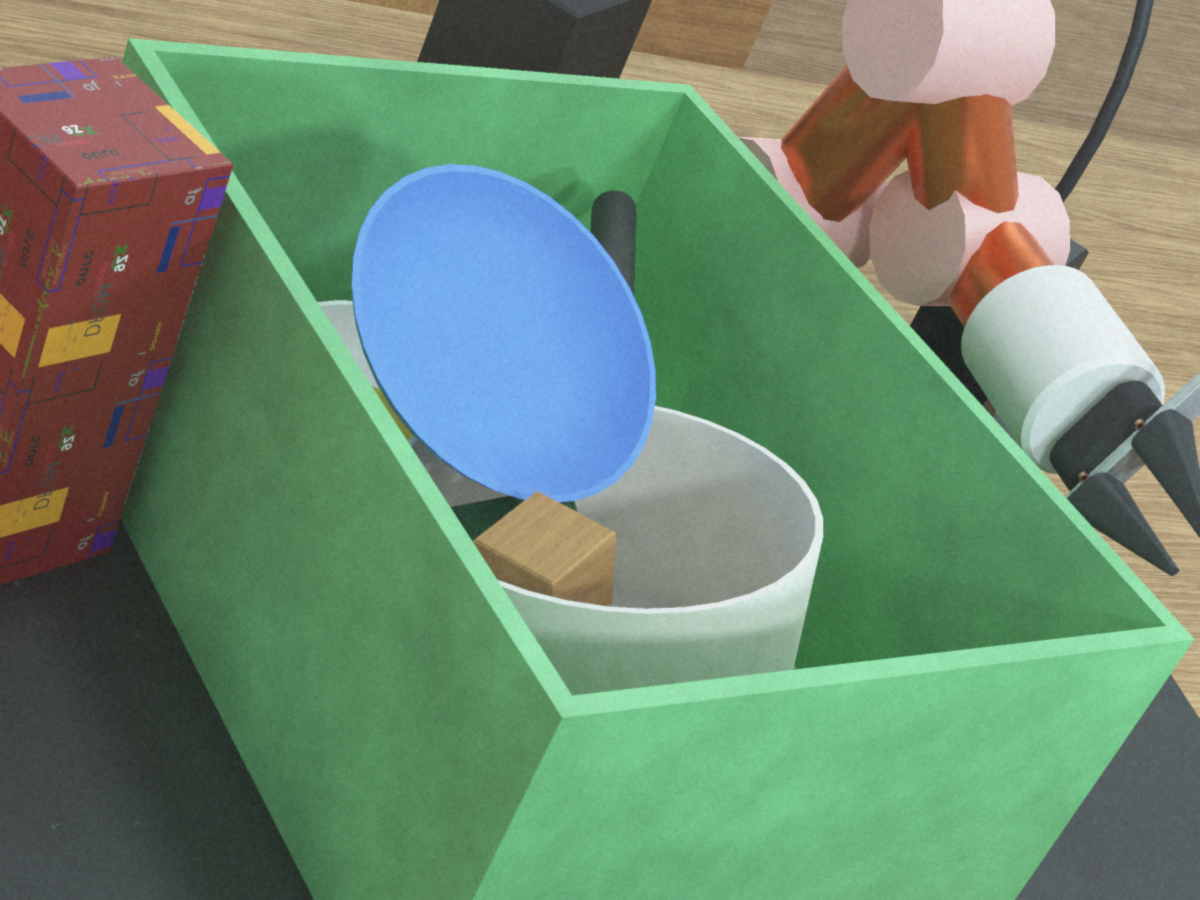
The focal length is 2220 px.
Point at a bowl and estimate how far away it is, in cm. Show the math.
Position in the image: (502, 333)
Endpoints: (407, 176), (596, 492)
Span in pixels = √((596 - 407)² + (492 - 176)²) = 368 px
Actual span ≈ 14.7 cm
Depth = focal length · actual span / span in pixels = 2220 · 14.7 / 368 = 88.7 cm
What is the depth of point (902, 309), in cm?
139.2
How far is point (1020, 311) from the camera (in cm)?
102.1
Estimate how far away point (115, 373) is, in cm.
86.1
